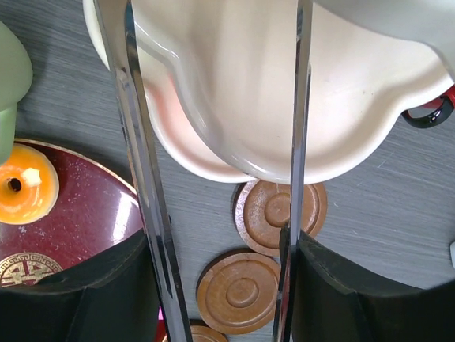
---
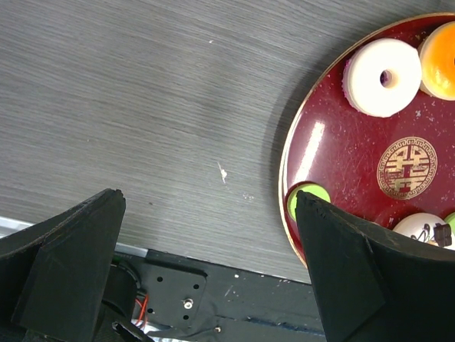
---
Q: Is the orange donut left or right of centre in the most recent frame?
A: Right
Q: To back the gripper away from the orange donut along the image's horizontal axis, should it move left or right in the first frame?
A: Right
